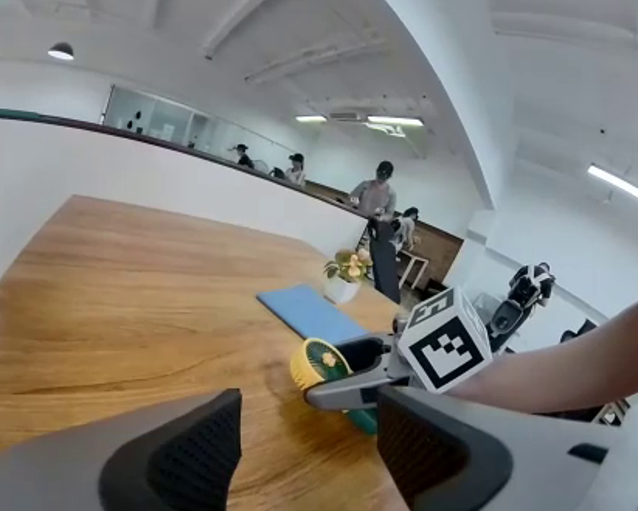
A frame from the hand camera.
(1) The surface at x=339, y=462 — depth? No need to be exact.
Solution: about 192 mm
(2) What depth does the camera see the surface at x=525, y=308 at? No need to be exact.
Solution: about 2305 mm
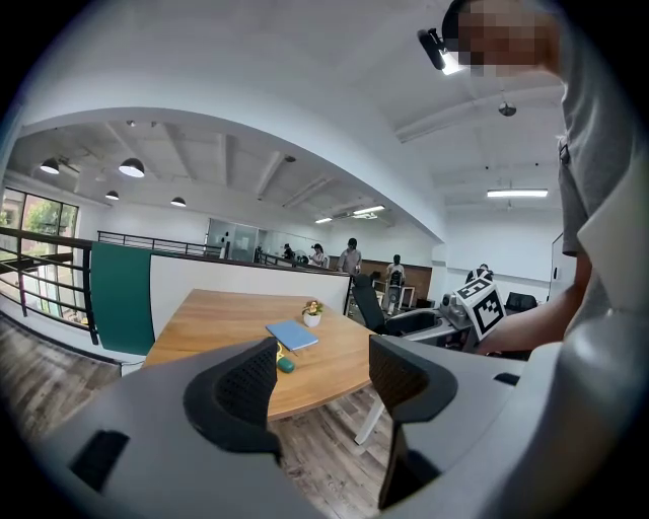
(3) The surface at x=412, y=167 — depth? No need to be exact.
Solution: about 2433 mm
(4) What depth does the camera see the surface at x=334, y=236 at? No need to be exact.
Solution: about 6964 mm
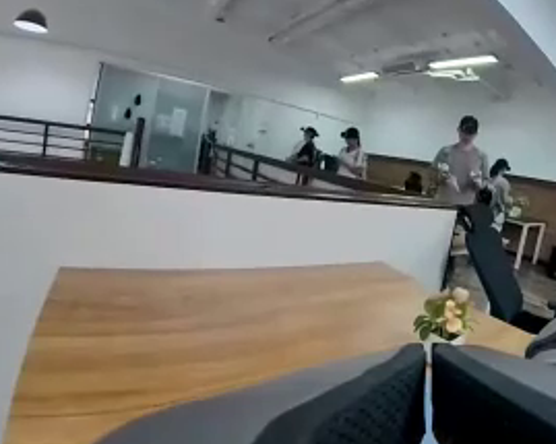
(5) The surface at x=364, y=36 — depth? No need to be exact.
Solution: about 4822 mm
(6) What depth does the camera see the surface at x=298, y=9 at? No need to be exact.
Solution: about 4772 mm
